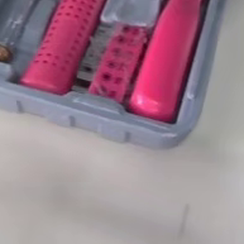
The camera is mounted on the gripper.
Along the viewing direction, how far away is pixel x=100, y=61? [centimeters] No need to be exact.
23cm or so.
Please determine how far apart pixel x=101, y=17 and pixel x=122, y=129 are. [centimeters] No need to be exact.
Estimated: 7cm.
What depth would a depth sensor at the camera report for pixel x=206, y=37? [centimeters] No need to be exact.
The depth is 24cm.
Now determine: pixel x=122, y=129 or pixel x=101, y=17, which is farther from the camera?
My answer is pixel x=101, y=17.
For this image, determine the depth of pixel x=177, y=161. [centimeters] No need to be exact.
It's about 22cm away.
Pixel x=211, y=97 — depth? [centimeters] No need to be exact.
It's roughly 24cm from the lens.
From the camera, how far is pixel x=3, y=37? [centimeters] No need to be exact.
Its depth is about 24cm.
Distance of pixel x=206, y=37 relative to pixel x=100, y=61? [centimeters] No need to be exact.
My estimate is 5cm.
